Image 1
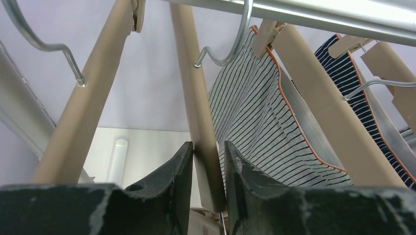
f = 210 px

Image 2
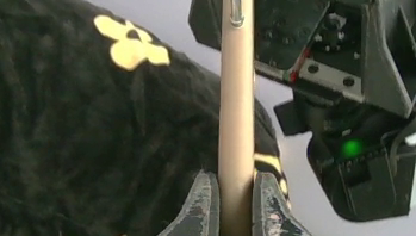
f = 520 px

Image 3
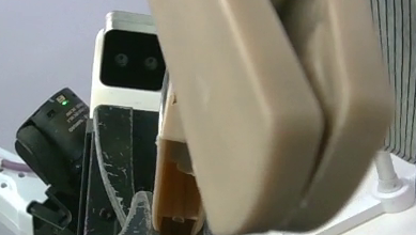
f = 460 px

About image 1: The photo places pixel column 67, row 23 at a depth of thirty-two centimetres.
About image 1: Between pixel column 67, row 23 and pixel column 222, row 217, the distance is thirty-six centimetres.
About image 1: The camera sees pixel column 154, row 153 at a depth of fifty-eight centimetres.
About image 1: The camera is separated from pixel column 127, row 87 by forty-five centimetres.
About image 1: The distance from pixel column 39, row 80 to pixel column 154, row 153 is thirty centimetres.
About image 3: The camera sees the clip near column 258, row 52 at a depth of six centimetres.
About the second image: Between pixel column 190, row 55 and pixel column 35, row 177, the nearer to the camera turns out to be pixel column 35, row 177.
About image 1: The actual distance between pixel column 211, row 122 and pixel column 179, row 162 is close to four centimetres.
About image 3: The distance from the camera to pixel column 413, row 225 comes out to sixty-four centimetres.
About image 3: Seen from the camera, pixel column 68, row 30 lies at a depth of seventy-six centimetres.
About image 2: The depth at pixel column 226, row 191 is thirteen centimetres.
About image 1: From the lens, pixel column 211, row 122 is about thirteen centimetres away.
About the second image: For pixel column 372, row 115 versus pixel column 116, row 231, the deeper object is pixel column 116, row 231.
